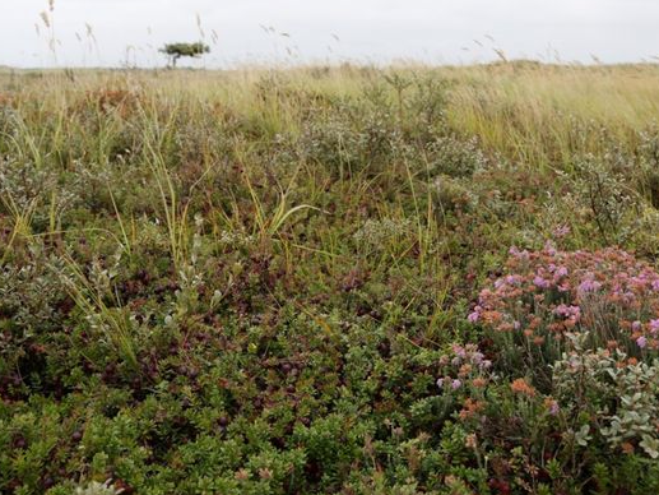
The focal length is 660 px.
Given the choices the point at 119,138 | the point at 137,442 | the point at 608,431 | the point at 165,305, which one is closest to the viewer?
the point at 608,431

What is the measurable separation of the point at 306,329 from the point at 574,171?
3484 millimetres

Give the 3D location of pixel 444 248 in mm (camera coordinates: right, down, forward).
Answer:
(791, 4, 4511)

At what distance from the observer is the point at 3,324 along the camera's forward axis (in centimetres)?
350

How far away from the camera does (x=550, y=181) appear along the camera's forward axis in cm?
582

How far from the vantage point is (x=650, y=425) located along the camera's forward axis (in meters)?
2.44

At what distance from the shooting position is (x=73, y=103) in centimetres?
785

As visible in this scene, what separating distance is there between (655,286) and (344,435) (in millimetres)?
1721

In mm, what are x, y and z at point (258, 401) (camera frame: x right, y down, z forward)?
(-325, 711, 3145)

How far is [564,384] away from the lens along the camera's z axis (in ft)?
8.79

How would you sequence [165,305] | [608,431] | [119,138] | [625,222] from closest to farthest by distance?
1. [608,431]
2. [165,305]
3. [625,222]
4. [119,138]

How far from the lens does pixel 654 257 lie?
442cm

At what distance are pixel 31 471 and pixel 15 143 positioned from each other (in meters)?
3.82

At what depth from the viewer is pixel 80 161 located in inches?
224

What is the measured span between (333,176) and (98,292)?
106 inches

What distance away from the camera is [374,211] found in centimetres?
526

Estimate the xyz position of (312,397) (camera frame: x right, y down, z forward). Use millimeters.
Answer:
(-73, 702, 3158)

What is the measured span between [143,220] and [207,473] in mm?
2275

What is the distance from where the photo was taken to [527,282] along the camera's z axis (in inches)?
141

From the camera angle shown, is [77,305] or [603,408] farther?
[77,305]

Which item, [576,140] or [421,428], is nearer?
[421,428]

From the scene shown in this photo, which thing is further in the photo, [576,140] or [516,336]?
[576,140]

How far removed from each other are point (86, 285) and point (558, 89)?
860 cm
